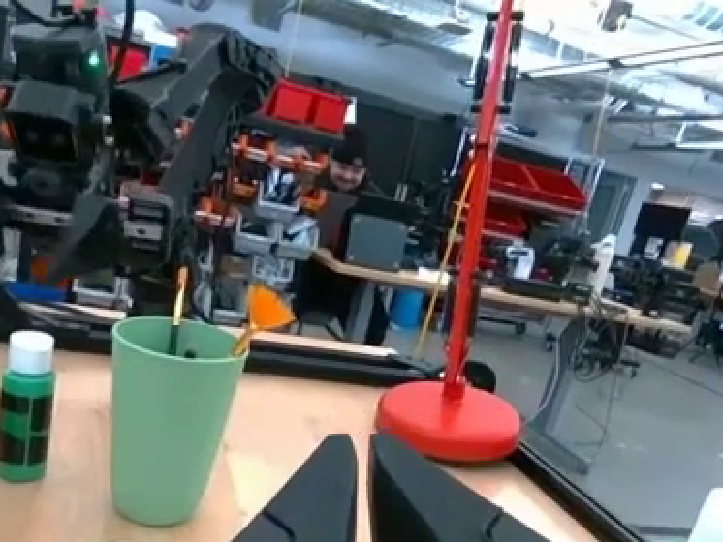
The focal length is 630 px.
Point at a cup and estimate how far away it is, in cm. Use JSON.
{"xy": [171, 397], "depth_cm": 36.9}
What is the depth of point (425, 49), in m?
4.863
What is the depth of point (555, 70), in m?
4.904
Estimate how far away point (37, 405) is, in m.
0.408
